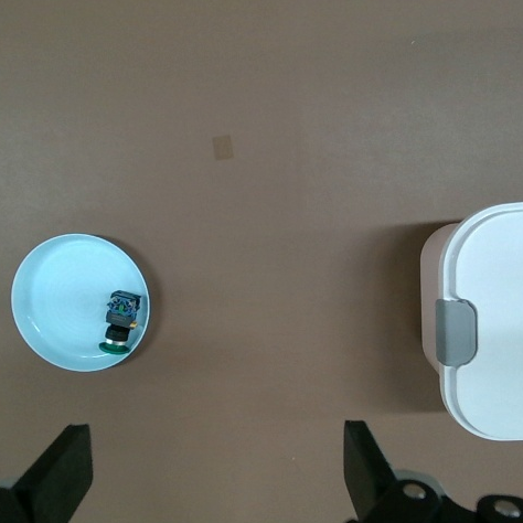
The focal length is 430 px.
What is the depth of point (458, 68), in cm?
51.9
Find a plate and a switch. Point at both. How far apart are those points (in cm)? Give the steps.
Plate: at (57, 297), depth ≈ 57.6 cm
Switch: at (120, 321), depth ≈ 54.9 cm
Offset across the image ≈ 9.8 cm
Depth offset = 57.6 − 54.9 = 2.7 cm
Straight-line distance = √(offset across the image² + depth offset²) = √(9.8² + 2.7²) = 10.2 cm
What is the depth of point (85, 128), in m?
0.547
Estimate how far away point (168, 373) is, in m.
0.586
